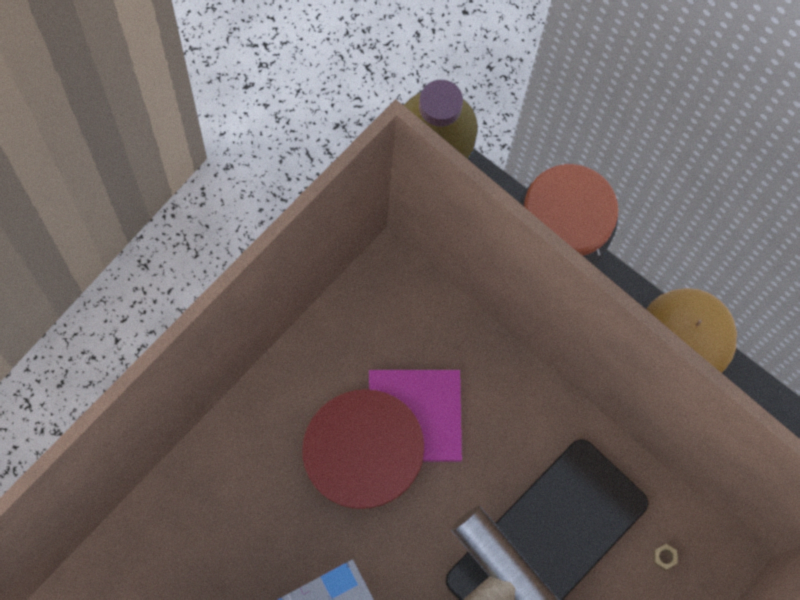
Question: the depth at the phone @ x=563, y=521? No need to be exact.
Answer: approx. 1.12 m

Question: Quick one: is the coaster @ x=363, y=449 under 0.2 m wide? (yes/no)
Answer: yes

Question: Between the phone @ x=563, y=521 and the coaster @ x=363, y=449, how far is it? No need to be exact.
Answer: approx. 0.16 m

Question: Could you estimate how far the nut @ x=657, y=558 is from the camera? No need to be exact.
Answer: approx. 1.11 m

